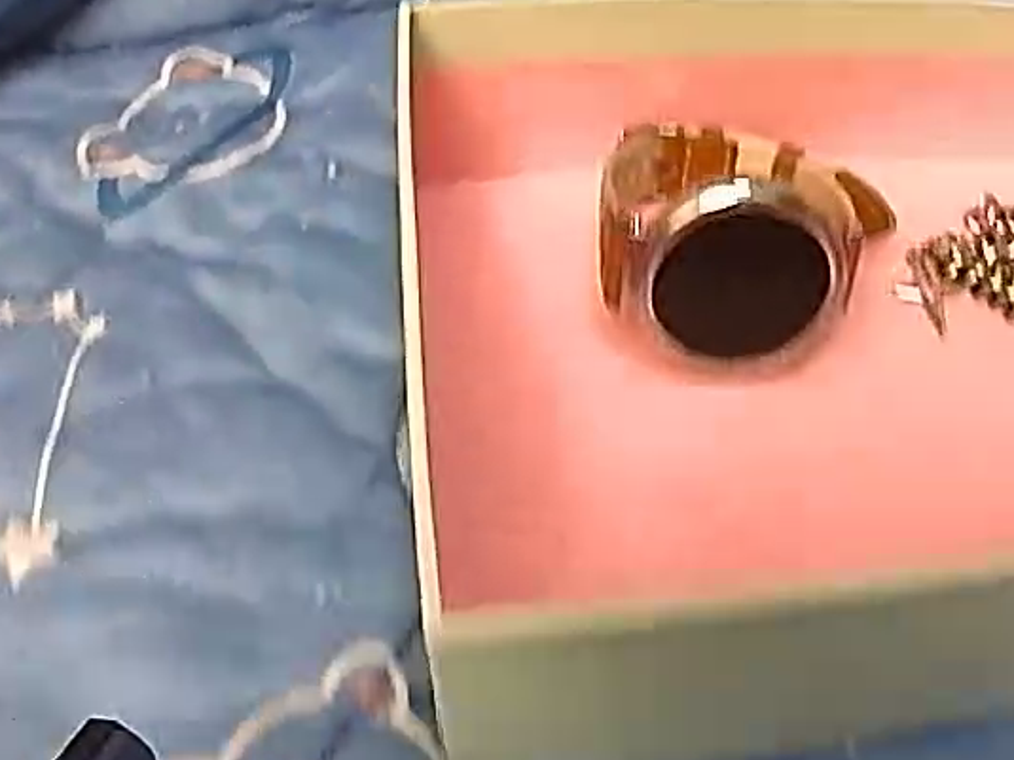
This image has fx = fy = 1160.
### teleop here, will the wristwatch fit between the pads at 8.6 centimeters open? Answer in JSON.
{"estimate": true}

